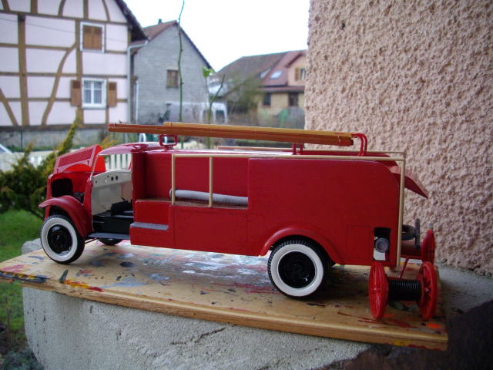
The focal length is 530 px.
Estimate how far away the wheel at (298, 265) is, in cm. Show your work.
Edge pixels: (267, 267), (329, 267)
True size ≈ 7.6 cm
Size in pixels = 329 − 267 = 62 px
Distance from the camera = focal length × true size ÷ size in pixels = 530 × 7.6 ÷ 62 = 65.0 cm
